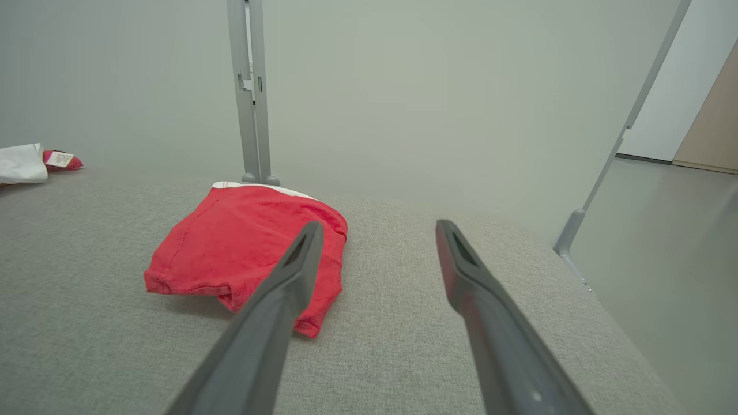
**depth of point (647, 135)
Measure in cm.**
274.2 centimetres

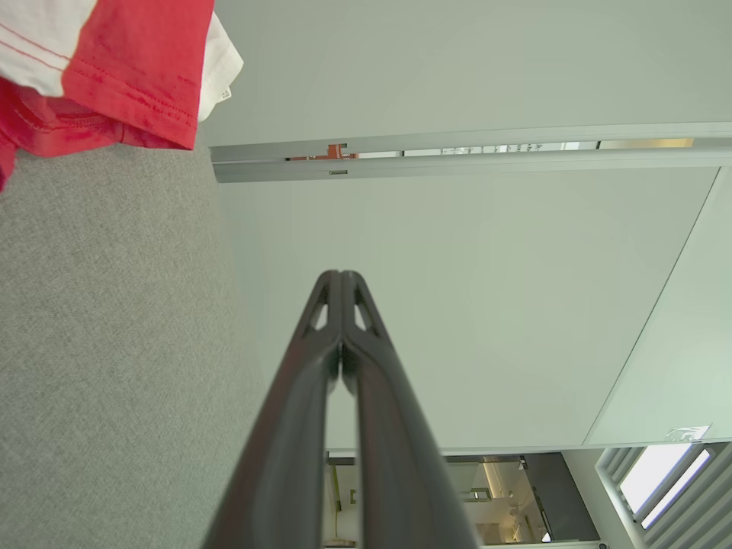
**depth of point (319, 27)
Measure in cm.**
58.0 centimetres

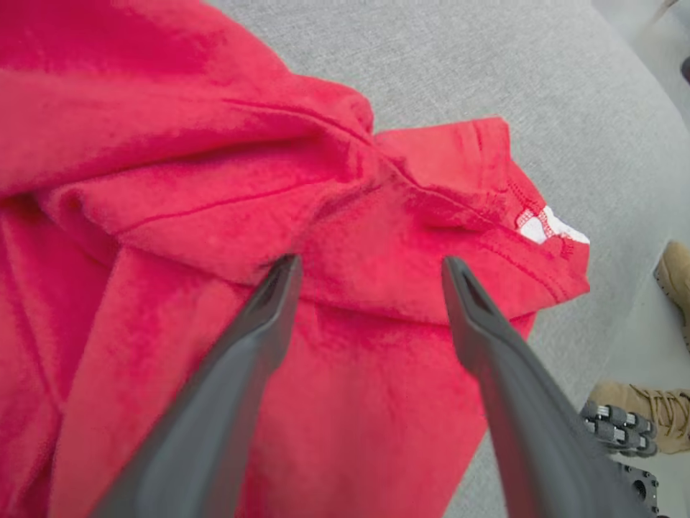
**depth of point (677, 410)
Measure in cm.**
53.5 centimetres

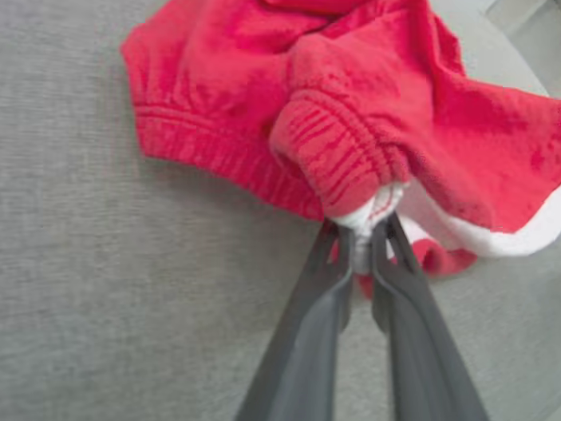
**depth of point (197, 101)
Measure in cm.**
14.8 centimetres

